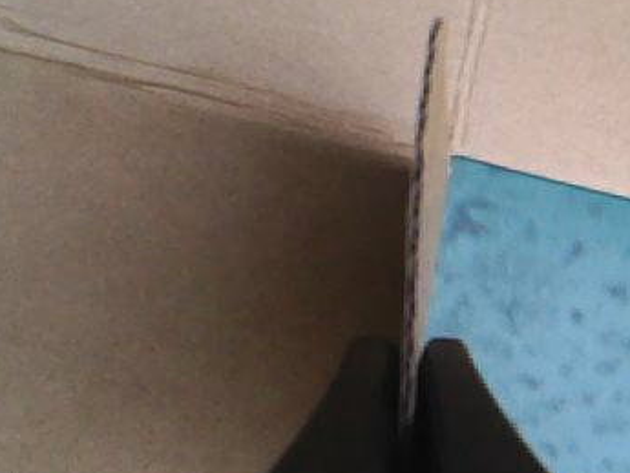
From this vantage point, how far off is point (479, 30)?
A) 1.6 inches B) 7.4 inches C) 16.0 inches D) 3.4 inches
B
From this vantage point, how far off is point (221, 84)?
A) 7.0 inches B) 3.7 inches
A
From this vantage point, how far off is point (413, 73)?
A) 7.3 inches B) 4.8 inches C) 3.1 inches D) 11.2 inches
A
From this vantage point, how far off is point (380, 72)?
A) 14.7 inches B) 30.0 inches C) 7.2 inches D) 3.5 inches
C
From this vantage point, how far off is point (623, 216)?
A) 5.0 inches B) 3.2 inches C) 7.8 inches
C
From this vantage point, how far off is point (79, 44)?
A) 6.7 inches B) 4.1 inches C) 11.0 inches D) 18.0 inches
A
